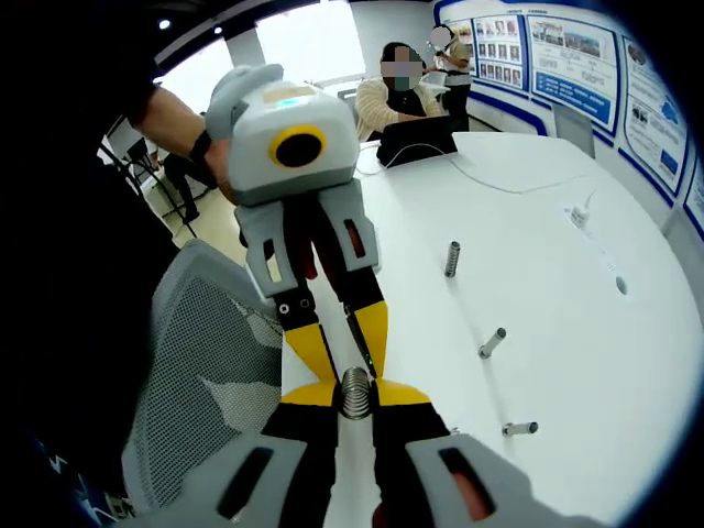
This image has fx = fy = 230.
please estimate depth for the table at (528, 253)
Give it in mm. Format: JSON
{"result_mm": 298}
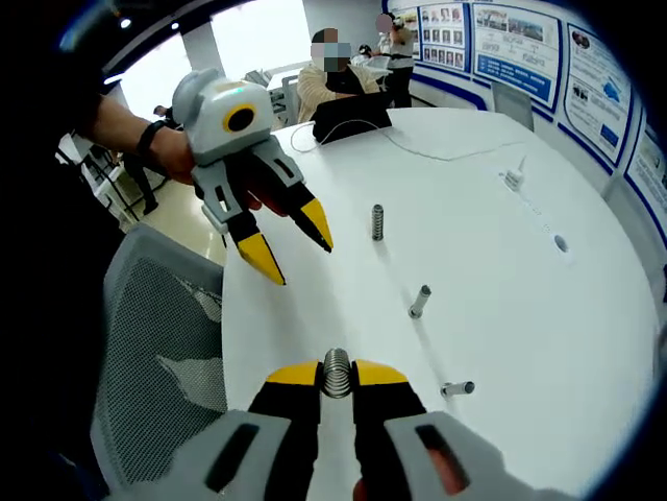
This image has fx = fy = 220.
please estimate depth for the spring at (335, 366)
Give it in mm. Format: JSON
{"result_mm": 108}
